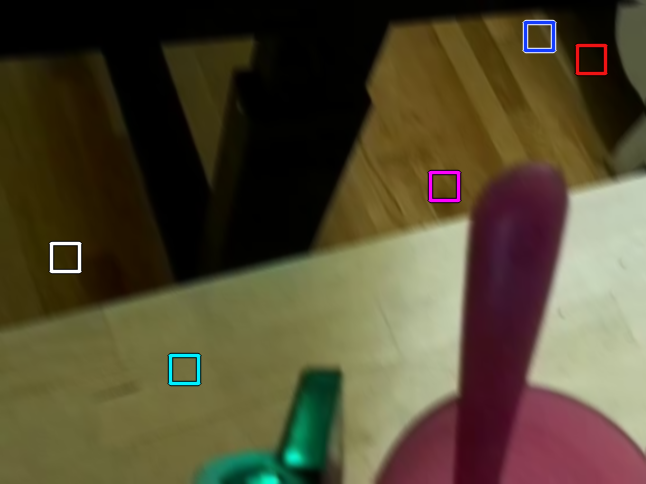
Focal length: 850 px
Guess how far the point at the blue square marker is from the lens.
1.63 m.
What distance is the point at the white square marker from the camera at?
1.22 m.
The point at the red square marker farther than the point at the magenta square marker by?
0.22 m.
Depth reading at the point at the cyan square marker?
0.26 m.
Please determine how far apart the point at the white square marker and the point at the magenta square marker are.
0.60 m.
